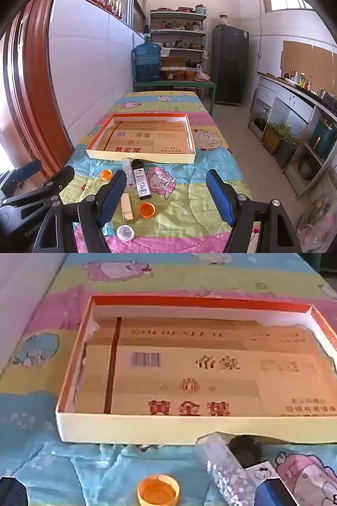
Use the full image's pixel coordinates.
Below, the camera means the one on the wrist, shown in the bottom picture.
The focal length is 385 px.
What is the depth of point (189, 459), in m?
0.31
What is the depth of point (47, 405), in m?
0.36
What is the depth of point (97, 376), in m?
0.39
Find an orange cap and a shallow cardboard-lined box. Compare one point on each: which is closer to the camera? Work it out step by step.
Orange cap: pixel (159, 494), depth ≈ 27.9 cm
Shallow cardboard-lined box: pixel (216, 433), depth ≈ 31.4 cm
Compare the depths: 27.9 < 31.4
Closer: orange cap
